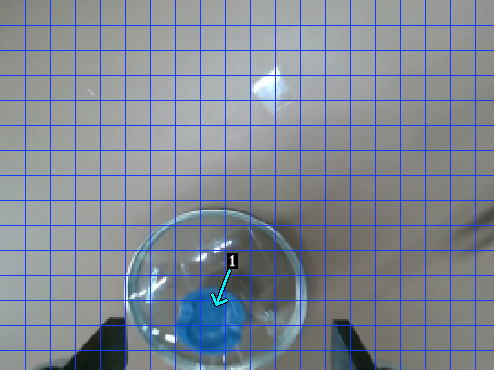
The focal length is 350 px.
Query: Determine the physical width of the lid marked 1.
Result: Approximately 17.0 centimeters
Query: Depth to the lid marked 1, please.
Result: Approximately 27.5 centimeters
